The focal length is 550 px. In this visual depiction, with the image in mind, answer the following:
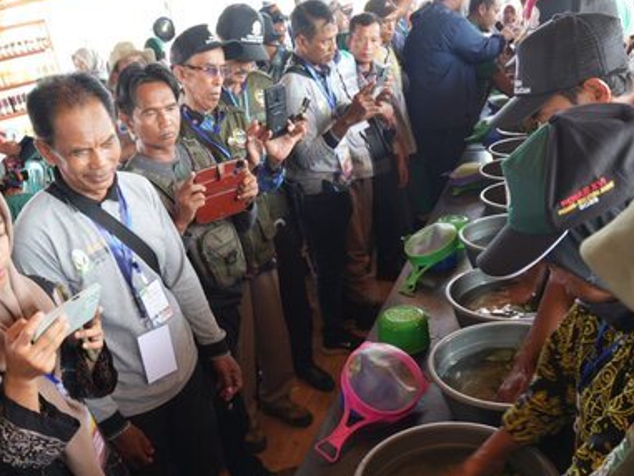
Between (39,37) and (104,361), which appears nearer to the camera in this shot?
(104,361)

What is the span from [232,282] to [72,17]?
605 inches

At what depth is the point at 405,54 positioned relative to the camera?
430 cm

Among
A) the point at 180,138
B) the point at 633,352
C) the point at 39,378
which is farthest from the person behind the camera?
the point at 180,138

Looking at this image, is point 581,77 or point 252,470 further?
point 252,470

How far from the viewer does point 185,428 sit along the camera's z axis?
183 centimetres

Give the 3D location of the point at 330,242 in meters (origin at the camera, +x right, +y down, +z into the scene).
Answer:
(0.07, 0.03, 3.25)

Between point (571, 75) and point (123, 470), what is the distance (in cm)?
166

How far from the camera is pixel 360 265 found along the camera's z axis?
3.49 meters

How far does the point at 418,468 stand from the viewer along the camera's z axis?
122 cm

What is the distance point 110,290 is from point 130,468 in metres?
0.59

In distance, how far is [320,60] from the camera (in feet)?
10.4

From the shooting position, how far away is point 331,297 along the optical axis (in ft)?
11.1

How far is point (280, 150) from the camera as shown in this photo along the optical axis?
2572 millimetres

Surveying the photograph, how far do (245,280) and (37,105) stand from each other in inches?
47.8

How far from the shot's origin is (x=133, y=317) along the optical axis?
5.44ft

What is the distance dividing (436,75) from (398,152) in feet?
2.29

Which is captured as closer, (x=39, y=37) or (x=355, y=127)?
(x=355, y=127)

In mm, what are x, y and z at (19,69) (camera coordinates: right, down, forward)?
(-6432, -3640, 11757)

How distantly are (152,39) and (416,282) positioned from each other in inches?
158

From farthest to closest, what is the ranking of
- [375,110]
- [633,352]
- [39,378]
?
[375,110]
[39,378]
[633,352]

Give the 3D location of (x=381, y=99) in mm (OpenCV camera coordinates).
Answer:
(345, -745, 3019)

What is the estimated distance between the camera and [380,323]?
1665mm
